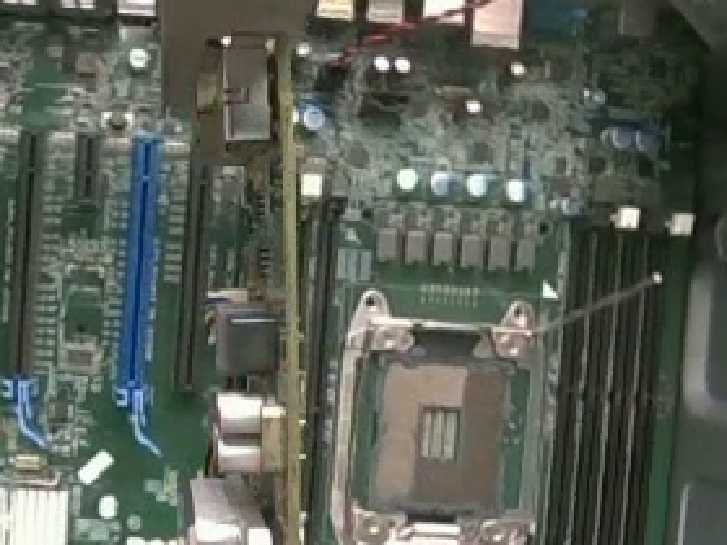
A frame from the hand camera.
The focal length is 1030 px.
From the camera, how far is the motherboard at 3,382 (cm)? Answer in JSON.
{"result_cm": 34.7}
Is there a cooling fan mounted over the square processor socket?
No, the processor socket is uncovered.
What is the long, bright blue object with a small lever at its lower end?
It is an expansion card slot on a circuit board.
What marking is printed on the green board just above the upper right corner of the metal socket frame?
A small white triangle
